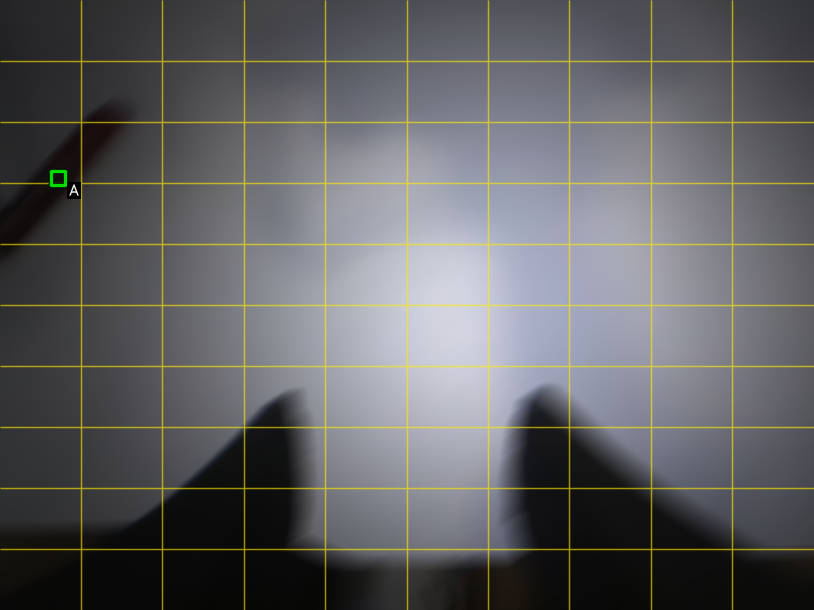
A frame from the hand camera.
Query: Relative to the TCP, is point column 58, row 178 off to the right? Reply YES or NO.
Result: NO
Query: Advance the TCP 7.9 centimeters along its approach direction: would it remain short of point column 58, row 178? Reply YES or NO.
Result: YES
